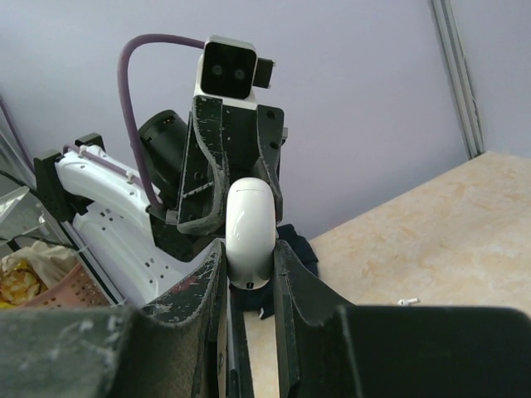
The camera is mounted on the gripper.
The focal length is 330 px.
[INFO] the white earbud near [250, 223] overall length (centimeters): 4.5
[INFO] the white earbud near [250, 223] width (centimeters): 2.0
